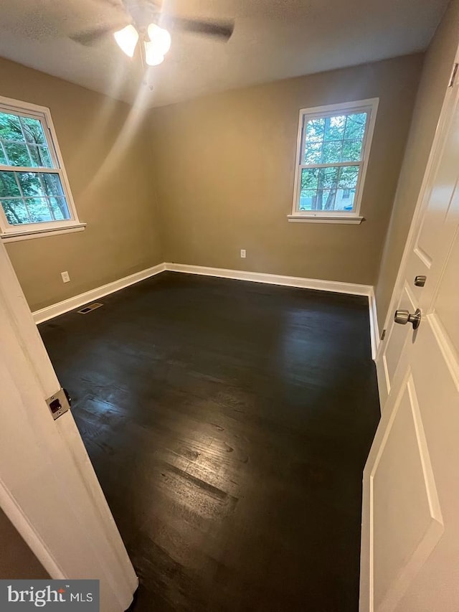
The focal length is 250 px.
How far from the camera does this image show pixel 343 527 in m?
1.06

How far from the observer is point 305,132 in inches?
116

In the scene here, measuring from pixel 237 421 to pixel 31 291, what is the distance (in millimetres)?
2680

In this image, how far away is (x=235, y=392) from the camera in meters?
1.81

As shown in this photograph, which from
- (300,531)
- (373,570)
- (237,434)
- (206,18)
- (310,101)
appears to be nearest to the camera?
(373,570)

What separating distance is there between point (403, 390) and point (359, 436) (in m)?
0.84

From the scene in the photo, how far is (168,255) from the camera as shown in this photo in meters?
4.48

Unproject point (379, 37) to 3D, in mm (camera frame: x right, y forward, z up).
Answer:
(1234, 2043, 2203)

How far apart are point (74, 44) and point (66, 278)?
7.26 feet

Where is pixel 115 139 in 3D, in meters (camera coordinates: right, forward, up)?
(-1.52, 3.30, 2.21)

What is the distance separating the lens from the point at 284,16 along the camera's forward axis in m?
1.78

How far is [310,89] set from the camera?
2.74 meters

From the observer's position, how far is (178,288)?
3732 millimetres

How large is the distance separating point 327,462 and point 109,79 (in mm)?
4007

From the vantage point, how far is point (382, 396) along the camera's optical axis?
1.62m

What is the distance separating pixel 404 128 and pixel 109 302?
3.90m

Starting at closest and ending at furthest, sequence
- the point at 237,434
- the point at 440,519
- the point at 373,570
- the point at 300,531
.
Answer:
1. the point at 440,519
2. the point at 373,570
3. the point at 300,531
4. the point at 237,434

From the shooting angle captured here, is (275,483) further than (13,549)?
Yes

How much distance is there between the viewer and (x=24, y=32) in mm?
1882

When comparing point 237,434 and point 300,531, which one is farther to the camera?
point 237,434

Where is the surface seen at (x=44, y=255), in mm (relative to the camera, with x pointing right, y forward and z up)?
(-2093, 2818, 577)

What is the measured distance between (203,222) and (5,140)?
236 cm

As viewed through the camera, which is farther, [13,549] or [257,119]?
[257,119]
